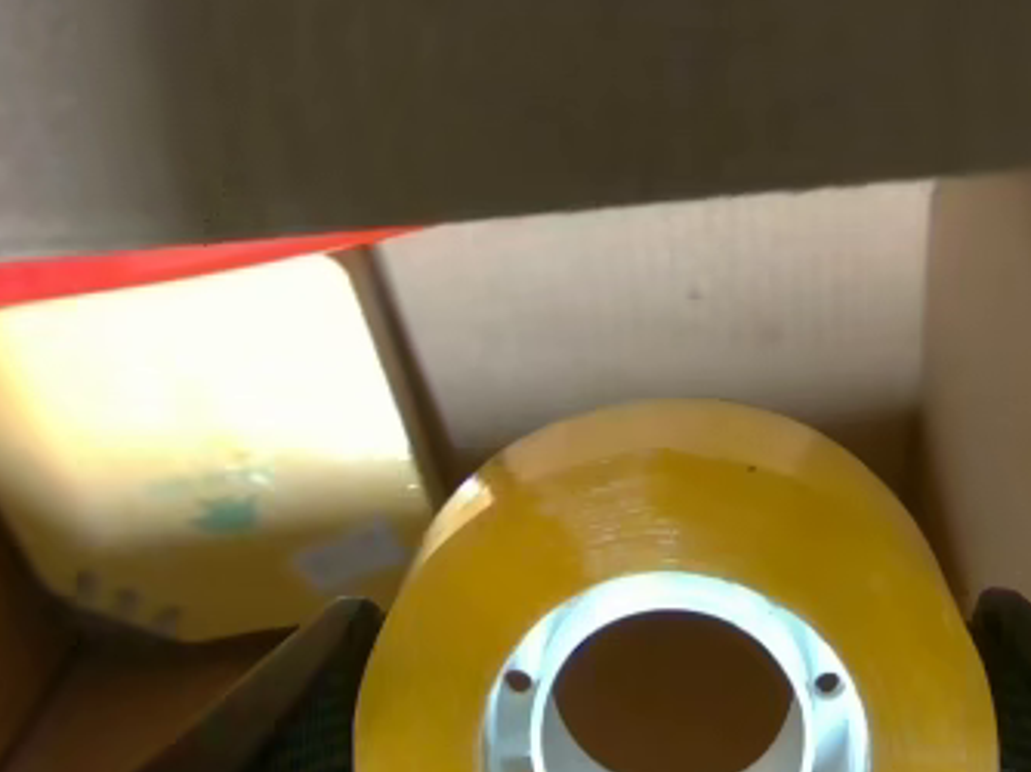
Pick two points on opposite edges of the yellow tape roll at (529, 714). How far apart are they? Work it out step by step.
True span ≈ 4.6 cm
Edge pixels: (380, 636), (963, 631)
Span in the image = √((963 − 380)² + (636 − 631)²) = 583 px
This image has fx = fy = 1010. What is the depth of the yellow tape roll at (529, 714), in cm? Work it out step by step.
Distance from the camera = focal length × true span ÷ span in the image = 1010 × 4.6 ÷ 583 = 8.0 cm
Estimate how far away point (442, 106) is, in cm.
6.4
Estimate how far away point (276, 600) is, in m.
0.202
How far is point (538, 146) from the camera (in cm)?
6.5
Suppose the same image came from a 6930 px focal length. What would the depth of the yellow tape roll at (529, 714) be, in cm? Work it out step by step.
Distance from the camera = focal length × true span ÷ span in the image = 6930 × 4.6 ÷ 583 = 54.7 cm
